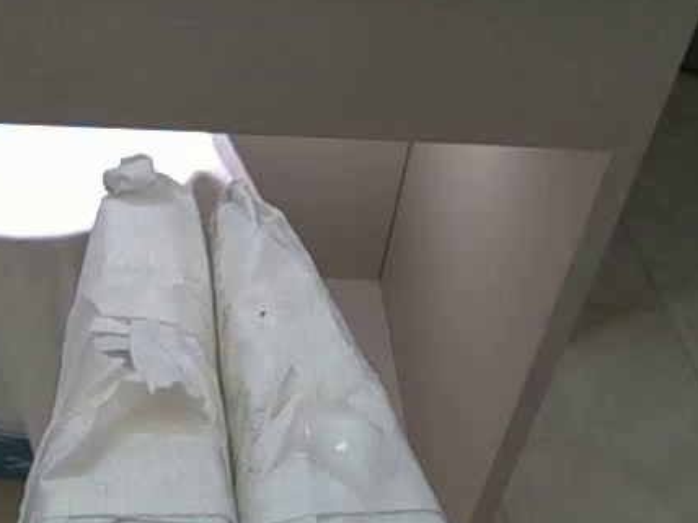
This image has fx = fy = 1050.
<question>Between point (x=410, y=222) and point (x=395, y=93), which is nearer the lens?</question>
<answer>point (x=395, y=93)</answer>
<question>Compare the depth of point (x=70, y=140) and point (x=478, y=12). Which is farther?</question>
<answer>point (x=70, y=140)</answer>
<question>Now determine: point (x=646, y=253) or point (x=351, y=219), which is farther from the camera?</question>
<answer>point (x=646, y=253)</answer>
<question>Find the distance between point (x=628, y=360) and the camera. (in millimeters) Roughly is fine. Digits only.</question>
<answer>1560</answer>
